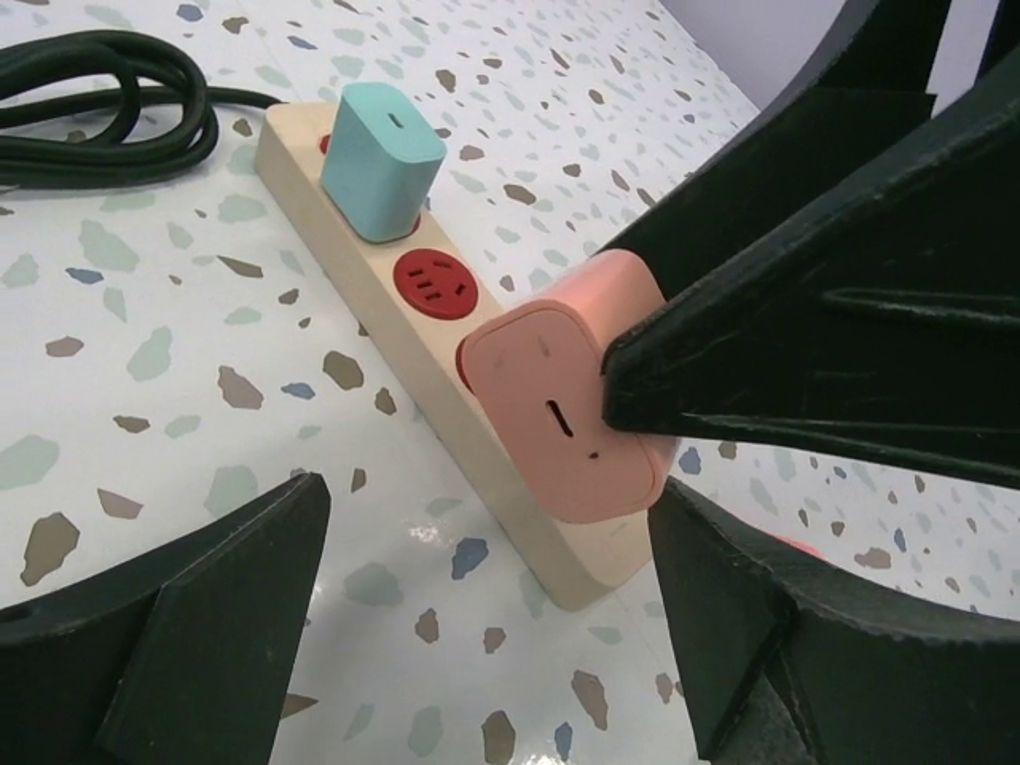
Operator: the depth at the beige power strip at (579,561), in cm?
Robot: 21.9 cm.
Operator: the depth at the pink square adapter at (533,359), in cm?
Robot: 10.8 cm.
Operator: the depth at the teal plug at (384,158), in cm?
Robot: 22.1 cm.
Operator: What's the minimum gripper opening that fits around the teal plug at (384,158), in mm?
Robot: 43 mm.
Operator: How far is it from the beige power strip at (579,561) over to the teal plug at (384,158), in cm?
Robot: 15.9 cm.
